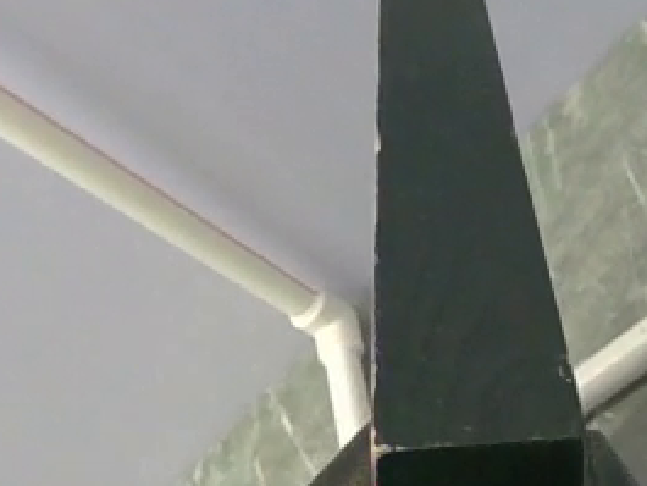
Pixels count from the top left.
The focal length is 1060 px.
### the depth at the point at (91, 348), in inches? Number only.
32.1

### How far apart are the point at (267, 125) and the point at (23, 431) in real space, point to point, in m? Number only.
0.306

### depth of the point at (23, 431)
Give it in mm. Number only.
843

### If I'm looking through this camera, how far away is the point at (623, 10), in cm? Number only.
74.5

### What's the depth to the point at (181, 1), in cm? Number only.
68.8

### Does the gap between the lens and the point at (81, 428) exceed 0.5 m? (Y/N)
Y.

